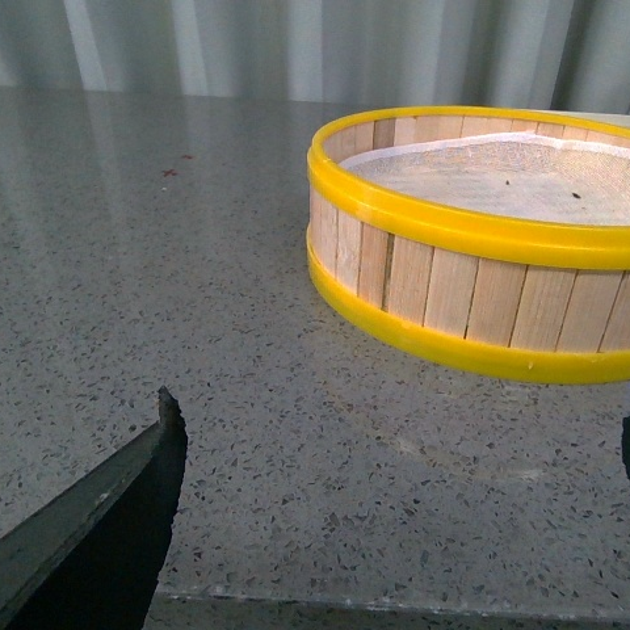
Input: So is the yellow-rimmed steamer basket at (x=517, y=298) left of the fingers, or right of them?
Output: Confirmed: right.
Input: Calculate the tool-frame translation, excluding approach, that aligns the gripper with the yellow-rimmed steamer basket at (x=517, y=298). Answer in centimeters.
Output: Shift 5.4 cm to the right and 2.2 cm down.
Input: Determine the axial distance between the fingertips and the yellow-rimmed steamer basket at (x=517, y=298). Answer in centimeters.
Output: Close to 9.9 cm.
